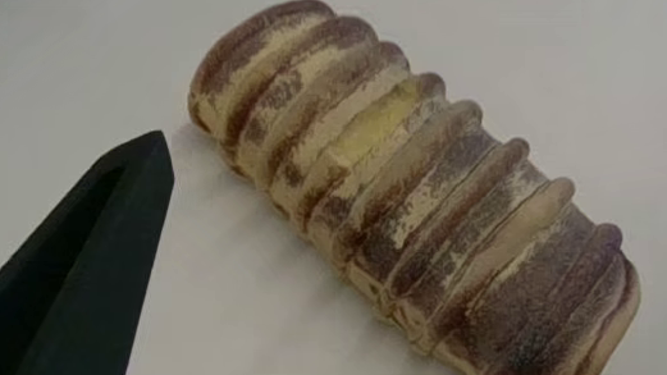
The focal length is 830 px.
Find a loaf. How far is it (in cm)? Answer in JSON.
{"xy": [460, 238], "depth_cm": 22.9}
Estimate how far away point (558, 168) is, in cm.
29.9
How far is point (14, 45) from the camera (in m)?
0.280
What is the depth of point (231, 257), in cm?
25.8
